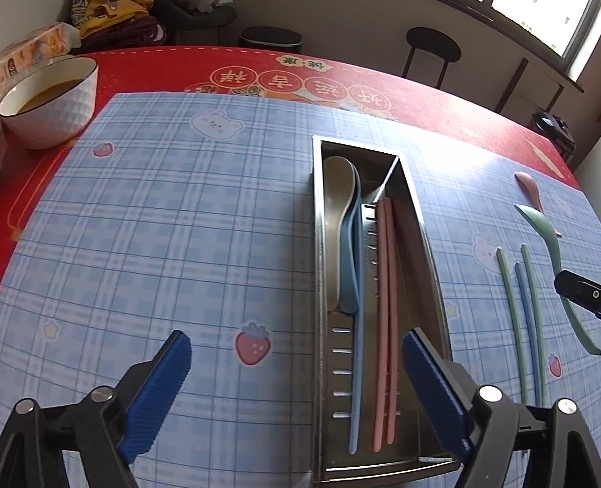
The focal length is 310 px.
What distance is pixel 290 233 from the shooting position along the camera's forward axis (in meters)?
0.26

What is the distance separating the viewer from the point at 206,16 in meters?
0.74

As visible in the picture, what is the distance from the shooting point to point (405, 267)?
24.9 centimetres

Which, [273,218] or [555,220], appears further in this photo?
[555,220]

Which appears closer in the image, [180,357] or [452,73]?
[180,357]

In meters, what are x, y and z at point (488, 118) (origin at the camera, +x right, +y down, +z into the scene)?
(0.412, -0.275, 0.534)

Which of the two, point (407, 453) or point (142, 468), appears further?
point (407, 453)

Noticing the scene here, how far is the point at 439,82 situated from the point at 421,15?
31.2 cm

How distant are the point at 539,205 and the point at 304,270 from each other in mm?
408

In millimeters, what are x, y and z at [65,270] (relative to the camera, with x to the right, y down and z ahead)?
(-195, 21, 197)

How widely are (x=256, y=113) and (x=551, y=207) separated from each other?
50.5 cm

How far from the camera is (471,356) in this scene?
0.22 meters

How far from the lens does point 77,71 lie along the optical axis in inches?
11.08

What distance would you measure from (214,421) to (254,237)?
0.482 feet

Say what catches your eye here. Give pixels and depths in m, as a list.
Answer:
- blue spoon (348, 283): 0.222 m
- tray (425, 246): 0.226 m
- pink chopsticks (385, 325): 0.219 m

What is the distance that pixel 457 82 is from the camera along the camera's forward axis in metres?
1.16

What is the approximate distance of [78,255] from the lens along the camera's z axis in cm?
20.7

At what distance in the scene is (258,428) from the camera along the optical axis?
0.17m
